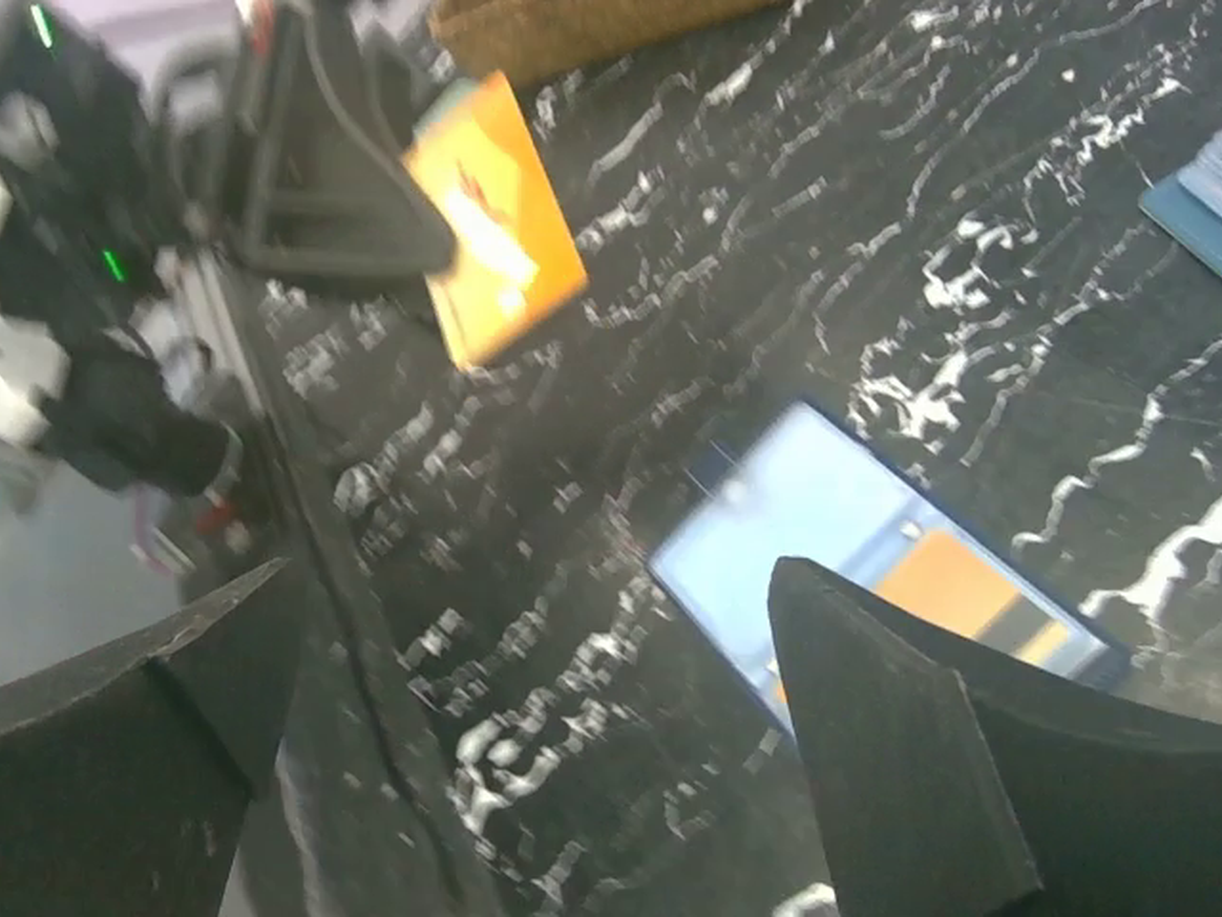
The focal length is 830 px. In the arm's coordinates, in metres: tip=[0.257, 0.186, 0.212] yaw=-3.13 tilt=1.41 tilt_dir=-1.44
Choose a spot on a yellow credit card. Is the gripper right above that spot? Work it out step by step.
Yellow credit card: at (516, 272)
Spot straight below the gripper: (867, 736)
Error right in the picture: about -0.039 m
Error up in the picture: about 0.122 m
Picture right, in the arm's axes = (cos(yaw), sin(yaw)) = (cos(-3.13), sin(-3.13)) = (-1.000, -0.012)
Picture up, in the arm's axes = (-sin(yaw), cos(yaw)) = (0.012, -1.000)
Move = error right * picture right + error up * picture up = -0.039 * (-1.000, -0.012) + 0.122 * (0.012, -1.000) = (0.040, -0.122) m
Target = tip + move = (0.257, 0.186) + (0.040, -0.122) = (0.297, 0.064) m
Length of the move = sqrt(0.040^2 + (-0.122)^2) = 0.128 m
Lined up (within 0.02 m)? 0.128 >= 0.02, so no
